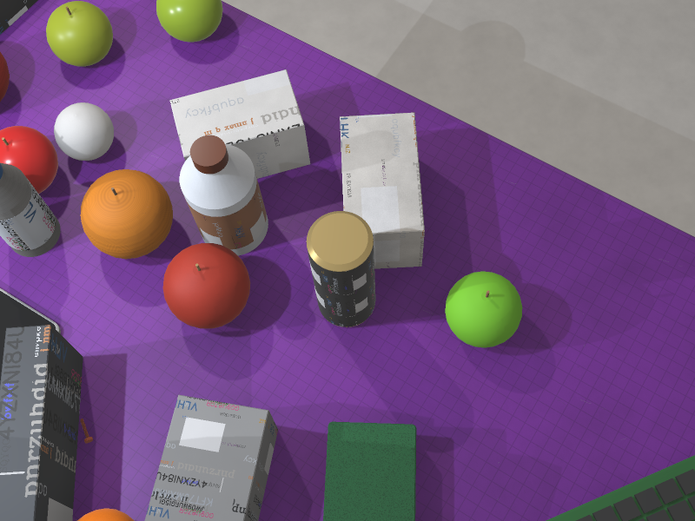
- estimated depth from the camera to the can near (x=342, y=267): 69 cm
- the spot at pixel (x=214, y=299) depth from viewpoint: 76 cm
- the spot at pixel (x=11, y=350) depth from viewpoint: 72 cm
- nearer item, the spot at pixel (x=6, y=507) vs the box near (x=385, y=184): the spot at pixel (x=6, y=507)
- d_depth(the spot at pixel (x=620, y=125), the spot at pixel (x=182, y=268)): 93 cm
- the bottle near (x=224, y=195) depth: 75 cm
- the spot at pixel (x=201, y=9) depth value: 90 cm
